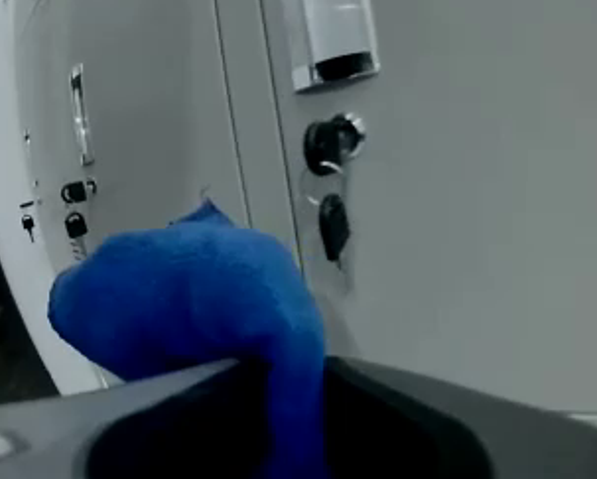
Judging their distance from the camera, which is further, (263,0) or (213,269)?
(263,0)

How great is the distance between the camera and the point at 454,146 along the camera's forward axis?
108mm

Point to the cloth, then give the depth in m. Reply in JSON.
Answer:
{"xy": [205, 302], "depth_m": 0.099}

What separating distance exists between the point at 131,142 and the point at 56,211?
0.296 m

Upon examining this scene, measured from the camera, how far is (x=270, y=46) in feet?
0.436

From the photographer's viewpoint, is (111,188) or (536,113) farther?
(111,188)

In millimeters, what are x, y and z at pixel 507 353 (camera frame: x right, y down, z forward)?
(100, 56, 123)

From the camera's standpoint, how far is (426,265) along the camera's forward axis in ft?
0.431

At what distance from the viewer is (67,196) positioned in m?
0.261

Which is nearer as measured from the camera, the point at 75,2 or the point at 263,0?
the point at 263,0

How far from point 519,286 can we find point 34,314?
766 mm

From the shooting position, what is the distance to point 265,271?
103mm

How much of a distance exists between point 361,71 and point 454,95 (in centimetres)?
4.1

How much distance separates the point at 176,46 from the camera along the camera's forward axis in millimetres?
164

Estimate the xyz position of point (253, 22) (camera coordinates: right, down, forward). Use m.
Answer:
(-0.024, -0.114, 0.133)

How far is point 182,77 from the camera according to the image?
0.558ft

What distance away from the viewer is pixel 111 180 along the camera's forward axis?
0.259m

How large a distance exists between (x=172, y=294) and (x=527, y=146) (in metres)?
0.142

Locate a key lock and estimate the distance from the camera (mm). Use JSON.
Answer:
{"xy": [335, 136], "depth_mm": 108}
